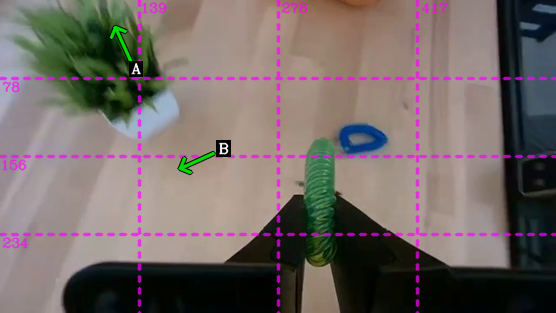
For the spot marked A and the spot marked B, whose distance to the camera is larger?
the spot marked B
